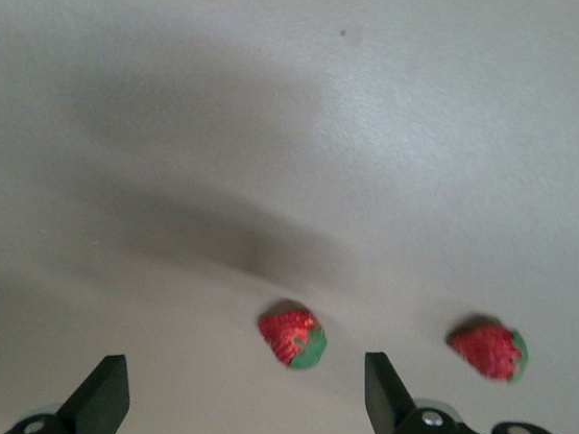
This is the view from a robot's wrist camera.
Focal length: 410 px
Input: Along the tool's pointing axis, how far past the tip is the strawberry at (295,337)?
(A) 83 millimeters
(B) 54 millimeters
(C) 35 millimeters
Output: (B) 54 millimeters
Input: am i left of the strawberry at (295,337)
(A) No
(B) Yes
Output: (B) Yes
